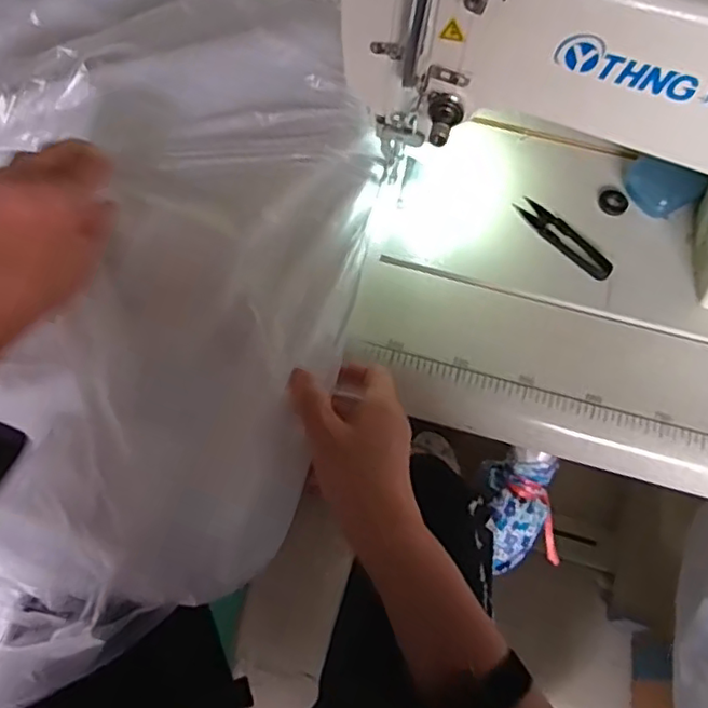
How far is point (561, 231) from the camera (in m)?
0.554
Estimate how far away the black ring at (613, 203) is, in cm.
57.6
